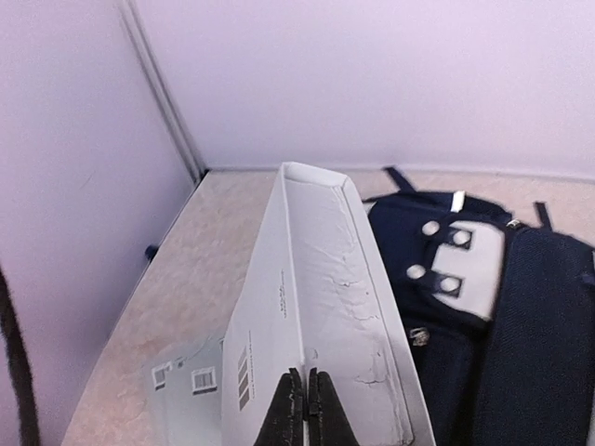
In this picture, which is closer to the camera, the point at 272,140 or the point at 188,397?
the point at 188,397

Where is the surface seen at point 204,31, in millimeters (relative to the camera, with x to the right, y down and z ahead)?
(-167, -342, 499)

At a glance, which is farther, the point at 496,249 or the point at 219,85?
the point at 219,85

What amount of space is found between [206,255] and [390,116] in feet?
1.319

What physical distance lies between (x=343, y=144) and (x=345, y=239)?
1.600 ft

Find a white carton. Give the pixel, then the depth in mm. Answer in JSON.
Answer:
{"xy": [325, 279], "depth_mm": 138}

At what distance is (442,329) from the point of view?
0.773ft

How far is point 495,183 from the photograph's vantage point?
519 mm

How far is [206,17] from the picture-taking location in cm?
47.8

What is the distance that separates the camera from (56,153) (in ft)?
1.314

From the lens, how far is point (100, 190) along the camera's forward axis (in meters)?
0.498

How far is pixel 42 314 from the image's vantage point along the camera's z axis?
1.236 feet

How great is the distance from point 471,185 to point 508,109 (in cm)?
15.4

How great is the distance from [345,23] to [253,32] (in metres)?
0.156

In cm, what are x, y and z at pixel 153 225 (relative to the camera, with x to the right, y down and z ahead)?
(-29.9, 0.4, 63.8)

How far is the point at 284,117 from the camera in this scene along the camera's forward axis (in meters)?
0.603

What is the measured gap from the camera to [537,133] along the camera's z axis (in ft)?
1.557

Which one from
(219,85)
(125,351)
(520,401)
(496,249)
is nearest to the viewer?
(520,401)
